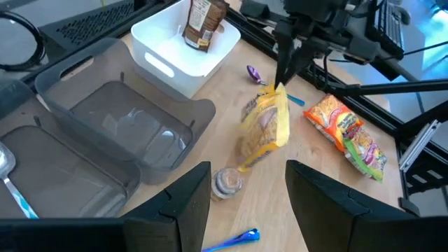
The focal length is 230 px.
> Should the end effector go left or right so it's aligned with the metal spoon near (7, 156)?
a: left
b: right
a
> Project the fingertip-to-packet near (206, 15) vector onto the approach axis: how long is it?
a: 224 mm
b: 401 mm
b
> How far forward along the gripper's axis does the metal spoon near (7, 156) sit relative to the gripper's fingertips?
a: 139 mm
b: 80 mm
c: 27 mm
d: 46 mm
a
> How far must the end effector travel sideways and vertically to aim directly at the packet near (206, 15)?
a: left: 51 mm, then down: 114 mm
b: right: 51 mm, then up: 114 mm
c: right: 51 mm, then down: 114 mm
d: left: 51 mm, then up: 114 mm
d
